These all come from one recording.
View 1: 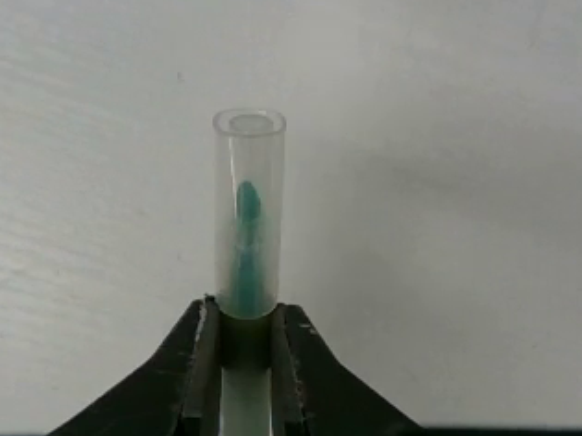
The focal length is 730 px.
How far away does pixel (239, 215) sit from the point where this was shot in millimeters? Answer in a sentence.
The camera sees pixel (239, 215) at a depth of 137 millimetres.
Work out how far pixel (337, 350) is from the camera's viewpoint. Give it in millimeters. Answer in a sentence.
From the look of it, pixel (337, 350) is 217 millimetres from the camera.
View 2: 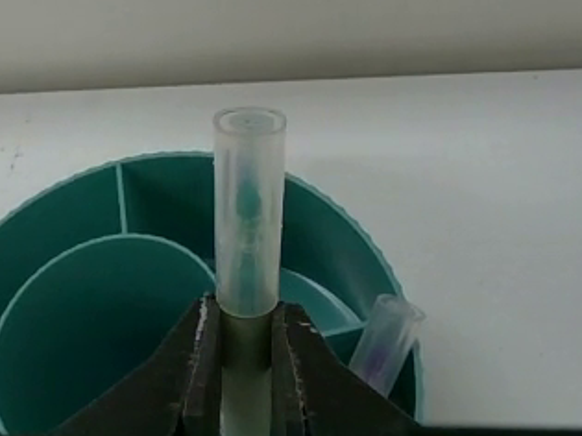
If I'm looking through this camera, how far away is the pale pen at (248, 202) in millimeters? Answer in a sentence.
The camera depth at the pale pen at (248, 202) is 136 millimetres.
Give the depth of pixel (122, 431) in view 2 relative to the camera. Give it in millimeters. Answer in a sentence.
Along the camera's viewing axis, pixel (122, 431) in view 2 is 80 millimetres out.
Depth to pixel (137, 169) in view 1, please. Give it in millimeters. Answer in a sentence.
The estimated depth of pixel (137, 169) in view 1 from the camera is 195 millimetres.
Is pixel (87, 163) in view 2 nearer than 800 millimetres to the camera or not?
yes
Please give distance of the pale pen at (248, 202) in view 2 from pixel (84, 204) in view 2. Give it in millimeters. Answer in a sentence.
Measured in 3D, the distance from the pale pen at (248, 202) in view 2 to pixel (84, 204) in view 2 is 117 millimetres.
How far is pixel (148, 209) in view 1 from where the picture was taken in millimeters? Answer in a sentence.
The z-distance from the camera to pixel (148, 209) in view 1 is 199 millimetres.
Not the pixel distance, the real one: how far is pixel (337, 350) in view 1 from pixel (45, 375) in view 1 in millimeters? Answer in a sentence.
Going straight from pixel (337, 350) in view 1 to pixel (45, 375) in view 1 covers 88 millimetres.
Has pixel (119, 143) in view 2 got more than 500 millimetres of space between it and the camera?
no
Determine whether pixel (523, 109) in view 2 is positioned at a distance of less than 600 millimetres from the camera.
yes
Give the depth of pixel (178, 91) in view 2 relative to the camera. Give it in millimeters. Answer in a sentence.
From the lens, pixel (178, 91) in view 2 is about 373 millimetres away.
